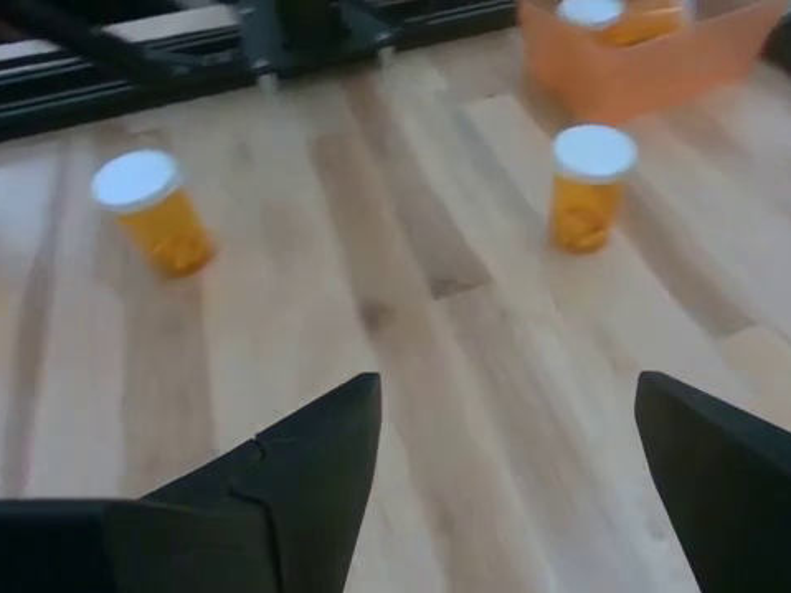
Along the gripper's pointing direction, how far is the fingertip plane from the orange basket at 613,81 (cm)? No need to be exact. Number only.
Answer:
32
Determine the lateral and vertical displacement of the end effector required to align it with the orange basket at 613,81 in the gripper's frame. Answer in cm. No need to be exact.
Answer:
right by 10, then up by 7
